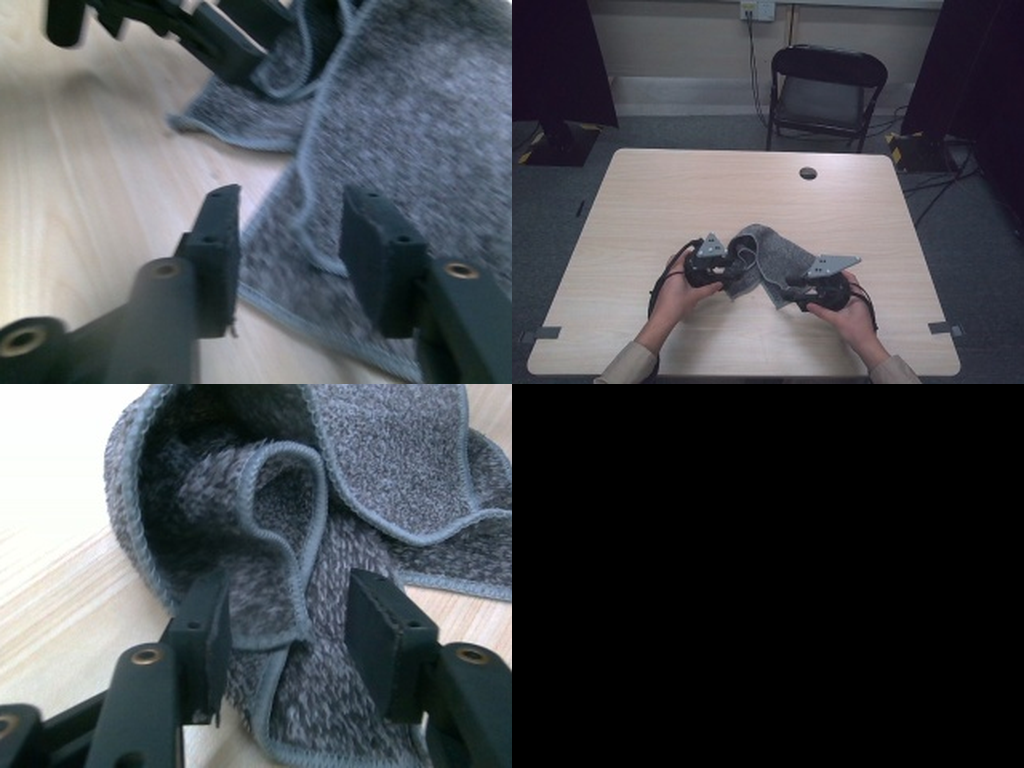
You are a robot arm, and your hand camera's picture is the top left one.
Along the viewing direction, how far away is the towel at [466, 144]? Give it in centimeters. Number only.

12.0

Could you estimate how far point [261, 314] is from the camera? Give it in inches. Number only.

5.1

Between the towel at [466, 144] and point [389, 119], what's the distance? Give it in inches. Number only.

1.3

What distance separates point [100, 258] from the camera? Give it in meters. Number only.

0.153

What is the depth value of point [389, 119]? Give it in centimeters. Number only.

14.4

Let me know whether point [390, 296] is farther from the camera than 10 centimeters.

nope

